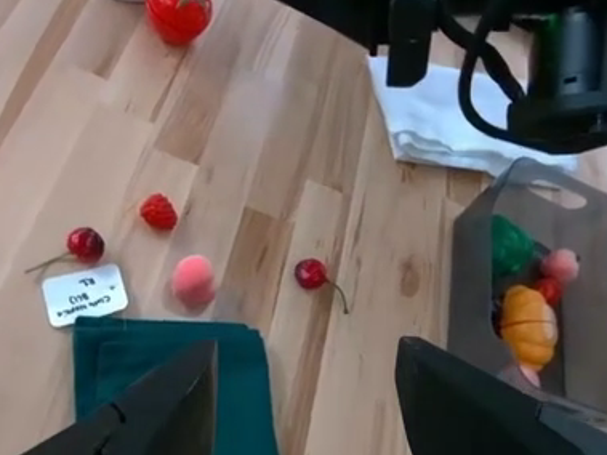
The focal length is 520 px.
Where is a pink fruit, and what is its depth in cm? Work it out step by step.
Pixel: (191, 277)
Edges: (170, 284), (213, 284)
Apparent size = 213 - 170 = 43 px
Actual size: about 2.9 cm
Depth = focal length * actual size / apparent size = 520 * 2.9 / 43 = 35.1 cm
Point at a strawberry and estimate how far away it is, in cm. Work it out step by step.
Pixel: (159, 213)
Edges: (146, 199), (174, 228)
Apparent size = sqrt((174 - 146)^2 + (228 - 199)^2) = 40 px
Actual size: about 2.8 cm
Depth = focal length * actual size / apparent size = 520 * 2.8 / 40 = 36.4 cm
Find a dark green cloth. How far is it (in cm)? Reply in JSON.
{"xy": [247, 422], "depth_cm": 34.1}
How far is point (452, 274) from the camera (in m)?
0.457
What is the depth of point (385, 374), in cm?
40.0
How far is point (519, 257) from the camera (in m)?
0.436
